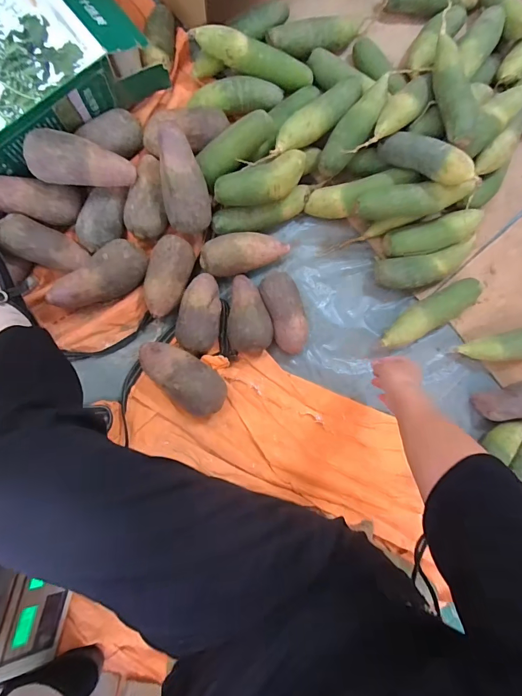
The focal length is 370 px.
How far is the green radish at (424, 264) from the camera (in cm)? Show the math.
Endpoints: (373, 273), (473, 248)
Physical size ≈ 19.8 cm
Size in pixels = √((473 − 373)² + (273 − 248)²) = 103 px
Distance from the camera = focal length × physical size / size in pixels = 370 × 19.8 / 103 = 71.1 cm
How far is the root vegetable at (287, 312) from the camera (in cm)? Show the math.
Endpoints: (273, 271), (298, 354)
Physical size ≈ 15.6 cm
Size in pixels = √((298 − 273)² + (354 − 271)²) = 87 px
Distance from the camera = focal length × physical size / size in pixels = 370 × 15.6 / 87 = 66.3 cm
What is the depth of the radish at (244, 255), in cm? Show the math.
Endpoints: (200, 266), (288, 244)
Physical size ≈ 16.2 cm
Size in pixels = √((288 − 200)² + (266 − 244)²) = 91 px
Distance from the camera = focal length × physical size / size in pixels = 370 × 16.2 / 91 = 65.9 cm
